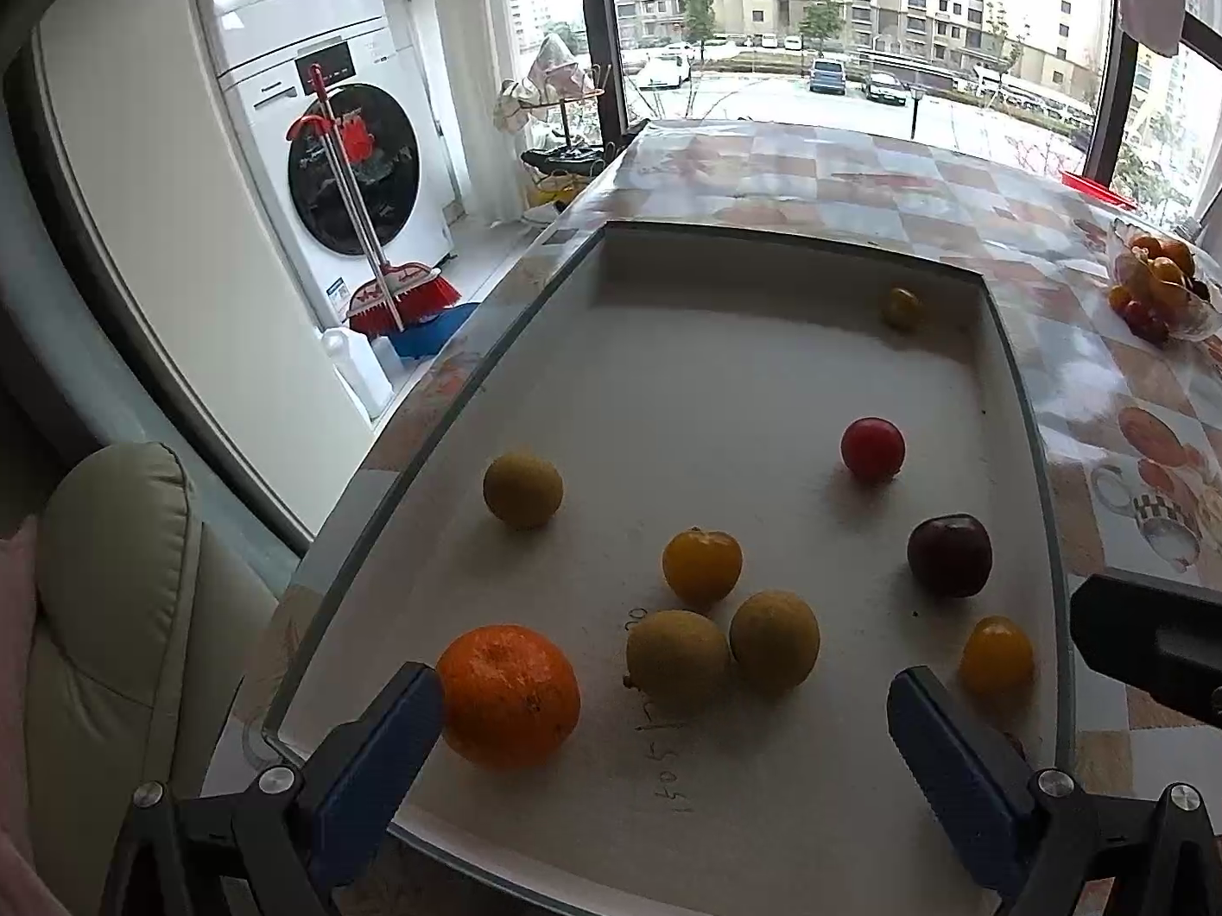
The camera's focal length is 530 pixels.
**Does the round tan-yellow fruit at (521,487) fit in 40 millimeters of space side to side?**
yep

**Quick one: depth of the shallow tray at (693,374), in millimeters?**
roughly 223 millimeters

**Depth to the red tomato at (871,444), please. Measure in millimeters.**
roughly 168 millimeters

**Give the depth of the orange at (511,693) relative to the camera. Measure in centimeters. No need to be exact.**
roughly 11 centimeters

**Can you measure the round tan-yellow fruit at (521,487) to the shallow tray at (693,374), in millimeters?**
roughly 95 millimeters

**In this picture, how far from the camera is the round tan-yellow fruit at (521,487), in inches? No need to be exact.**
roughly 7 inches

